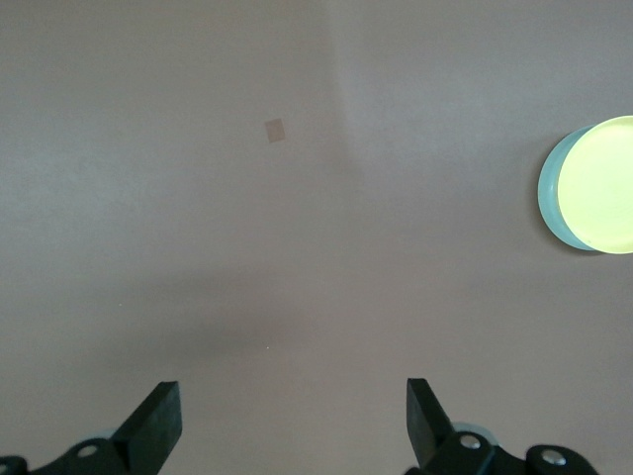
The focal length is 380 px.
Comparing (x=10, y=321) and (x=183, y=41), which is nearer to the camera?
(x=183, y=41)

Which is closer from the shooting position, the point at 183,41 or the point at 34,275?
the point at 183,41

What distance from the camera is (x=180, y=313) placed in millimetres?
571

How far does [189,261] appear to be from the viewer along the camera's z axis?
0.560 m

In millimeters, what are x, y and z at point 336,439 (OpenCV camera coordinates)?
(27, 312, 600)

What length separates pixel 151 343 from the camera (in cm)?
57.8

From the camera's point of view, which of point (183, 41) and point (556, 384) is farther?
point (556, 384)

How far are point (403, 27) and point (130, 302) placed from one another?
1.811 feet

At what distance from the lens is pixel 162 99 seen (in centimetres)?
52.9

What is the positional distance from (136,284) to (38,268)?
148 millimetres

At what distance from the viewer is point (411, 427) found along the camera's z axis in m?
0.139

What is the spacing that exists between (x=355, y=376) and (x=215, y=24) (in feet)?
1.779

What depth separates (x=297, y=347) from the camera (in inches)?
22.78

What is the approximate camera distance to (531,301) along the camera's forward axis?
570mm

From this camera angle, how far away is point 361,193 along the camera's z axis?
547mm

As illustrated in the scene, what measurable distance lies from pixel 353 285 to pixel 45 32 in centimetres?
54.9

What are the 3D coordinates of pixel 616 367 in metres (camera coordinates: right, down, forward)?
(0.457, 0.193, 0.585)
